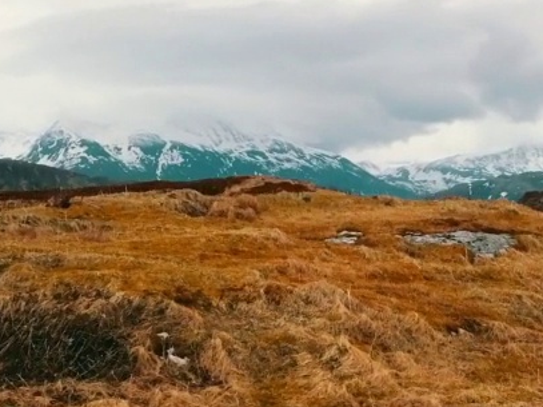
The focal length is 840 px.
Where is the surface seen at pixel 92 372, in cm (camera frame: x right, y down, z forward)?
(-337, 324, 1616)

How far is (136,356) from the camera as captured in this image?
16.3 meters

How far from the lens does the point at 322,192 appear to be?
51.5 m

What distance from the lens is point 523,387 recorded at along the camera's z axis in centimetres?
1526

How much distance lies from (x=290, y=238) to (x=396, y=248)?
403cm

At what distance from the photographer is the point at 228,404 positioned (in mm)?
14435

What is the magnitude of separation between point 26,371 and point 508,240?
2166 centimetres

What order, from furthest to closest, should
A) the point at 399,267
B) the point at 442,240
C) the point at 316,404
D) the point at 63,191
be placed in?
the point at 63,191 > the point at 442,240 > the point at 399,267 > the point at 316,404

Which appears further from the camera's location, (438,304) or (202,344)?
(438,304)

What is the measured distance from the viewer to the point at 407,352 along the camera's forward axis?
17.5 m

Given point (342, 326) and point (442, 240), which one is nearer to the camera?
point (342, 326)

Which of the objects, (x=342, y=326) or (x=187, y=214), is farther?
(x=187, y=214)

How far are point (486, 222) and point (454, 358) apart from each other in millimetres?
21635

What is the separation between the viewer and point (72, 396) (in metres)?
15.0

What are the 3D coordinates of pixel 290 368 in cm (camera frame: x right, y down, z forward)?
(39, 323, 1629)

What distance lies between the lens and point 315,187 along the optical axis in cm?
5580

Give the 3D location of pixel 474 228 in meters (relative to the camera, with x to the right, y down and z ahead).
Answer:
(8.55, 1.09, 34.73)

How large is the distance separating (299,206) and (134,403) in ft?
102

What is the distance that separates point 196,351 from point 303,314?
320 cm

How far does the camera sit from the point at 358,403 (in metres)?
14.4

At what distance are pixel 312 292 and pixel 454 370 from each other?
14.3 ft

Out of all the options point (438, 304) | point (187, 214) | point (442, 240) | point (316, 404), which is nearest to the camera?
point (316, 404)

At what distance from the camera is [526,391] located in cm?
1495
